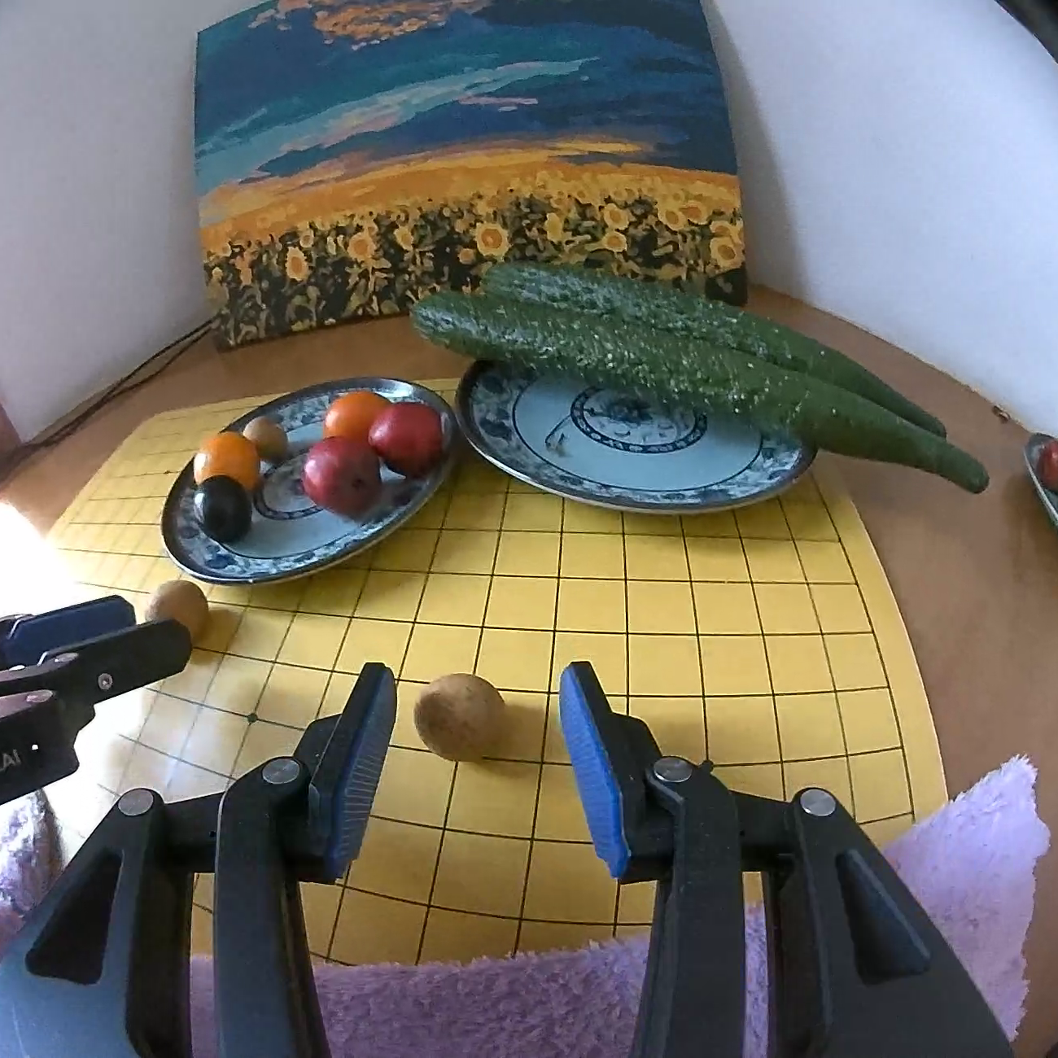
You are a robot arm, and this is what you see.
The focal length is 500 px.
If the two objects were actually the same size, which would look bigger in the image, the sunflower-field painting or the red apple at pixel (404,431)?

the red apple

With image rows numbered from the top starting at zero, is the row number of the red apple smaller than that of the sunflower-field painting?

no

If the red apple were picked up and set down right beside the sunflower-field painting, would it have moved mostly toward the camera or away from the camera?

away from the camera

